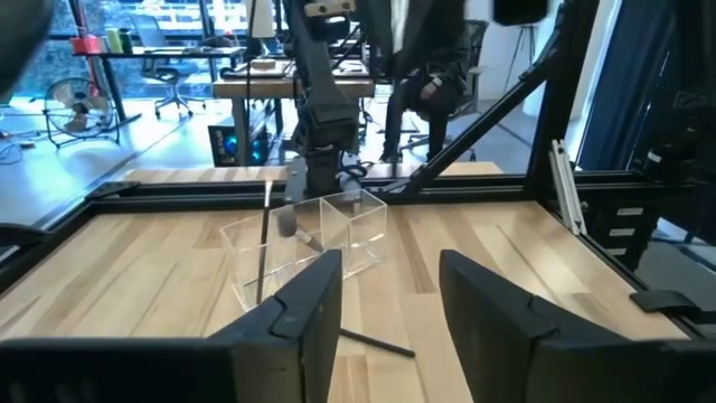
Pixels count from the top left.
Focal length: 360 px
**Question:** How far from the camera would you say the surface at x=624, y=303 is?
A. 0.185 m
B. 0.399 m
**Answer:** B.

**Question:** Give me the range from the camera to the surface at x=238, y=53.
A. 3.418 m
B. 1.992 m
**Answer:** A.

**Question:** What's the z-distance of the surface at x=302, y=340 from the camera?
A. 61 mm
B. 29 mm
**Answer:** A.

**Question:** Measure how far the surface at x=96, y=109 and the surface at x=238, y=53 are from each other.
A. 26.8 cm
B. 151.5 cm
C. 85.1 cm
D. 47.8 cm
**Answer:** B.

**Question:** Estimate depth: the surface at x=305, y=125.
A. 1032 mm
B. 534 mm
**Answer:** B.

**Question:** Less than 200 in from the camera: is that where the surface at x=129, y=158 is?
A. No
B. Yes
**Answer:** B.

